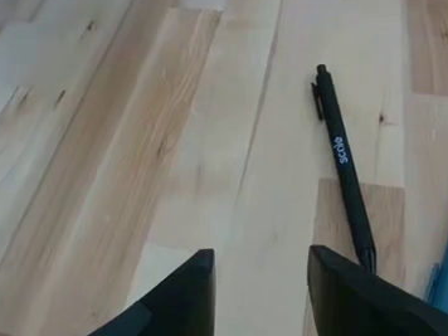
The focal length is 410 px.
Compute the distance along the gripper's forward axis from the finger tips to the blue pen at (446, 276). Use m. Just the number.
0.073
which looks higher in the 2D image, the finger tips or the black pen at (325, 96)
the black pen at (325, 96)
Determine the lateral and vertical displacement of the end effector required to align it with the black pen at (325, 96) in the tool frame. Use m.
0.055 to the right, then 0.025 up
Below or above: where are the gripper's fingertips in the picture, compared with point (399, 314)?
above
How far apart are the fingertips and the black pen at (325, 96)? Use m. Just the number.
0.178
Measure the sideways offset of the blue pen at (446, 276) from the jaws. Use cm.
9.7 to the right
